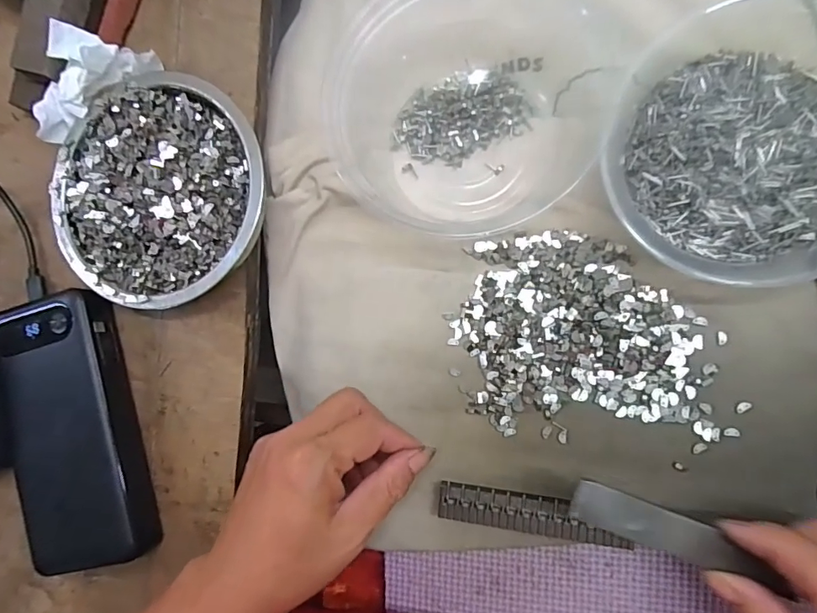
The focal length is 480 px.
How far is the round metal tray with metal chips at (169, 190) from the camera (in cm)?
26.7
